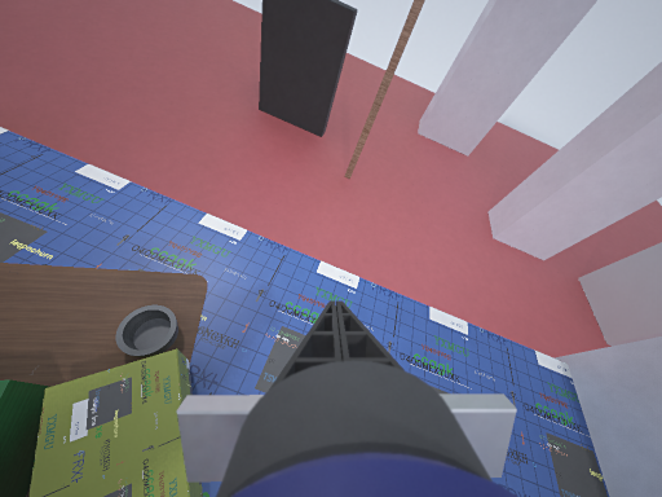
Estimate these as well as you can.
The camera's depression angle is 52°.
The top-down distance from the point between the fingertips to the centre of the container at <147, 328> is 14 centimetres.
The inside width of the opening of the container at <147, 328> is 4 centimetres.
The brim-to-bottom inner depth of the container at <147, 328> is 2 centimetres.
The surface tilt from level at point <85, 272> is 2°.
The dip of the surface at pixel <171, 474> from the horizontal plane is 0°.
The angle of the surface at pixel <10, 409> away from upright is 0°.
